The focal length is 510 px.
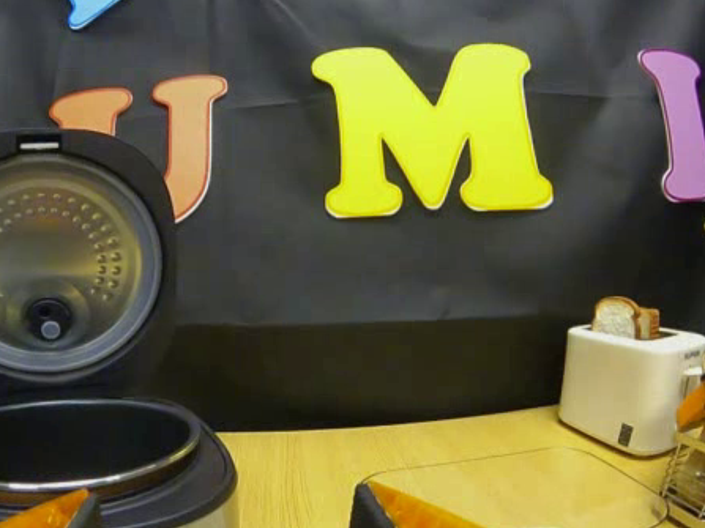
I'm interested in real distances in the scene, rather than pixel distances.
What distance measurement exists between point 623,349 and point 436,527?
0.53 meters

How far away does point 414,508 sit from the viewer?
0.12 metres

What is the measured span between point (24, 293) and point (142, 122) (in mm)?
487

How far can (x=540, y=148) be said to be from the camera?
66.9 cm

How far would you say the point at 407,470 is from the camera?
0.54 meters

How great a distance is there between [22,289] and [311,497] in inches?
14.51

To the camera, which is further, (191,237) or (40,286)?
(191,237)

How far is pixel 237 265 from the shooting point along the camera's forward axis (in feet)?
2.25

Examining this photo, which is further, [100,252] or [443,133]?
[443,133]

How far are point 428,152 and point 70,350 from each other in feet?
1.76

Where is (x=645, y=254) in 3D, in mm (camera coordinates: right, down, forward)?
(453, -21, 669)

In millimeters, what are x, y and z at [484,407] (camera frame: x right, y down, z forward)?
(215, 245, 731)

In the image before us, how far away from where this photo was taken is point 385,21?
2.254 feet

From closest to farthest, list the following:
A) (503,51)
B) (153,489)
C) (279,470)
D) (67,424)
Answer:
(153,489)
(67,424)
(279,470)
(503,51)

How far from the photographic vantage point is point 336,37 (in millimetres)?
695

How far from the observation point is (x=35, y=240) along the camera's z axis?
328 mm

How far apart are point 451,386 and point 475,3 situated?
66.6cm

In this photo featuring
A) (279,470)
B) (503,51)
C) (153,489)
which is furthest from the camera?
(503,51)

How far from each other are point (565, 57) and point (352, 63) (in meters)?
0.33

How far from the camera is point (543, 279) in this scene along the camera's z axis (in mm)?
681

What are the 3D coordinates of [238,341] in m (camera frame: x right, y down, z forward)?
(-0.157, 0.123, 0.677)

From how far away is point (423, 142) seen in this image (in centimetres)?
68.2
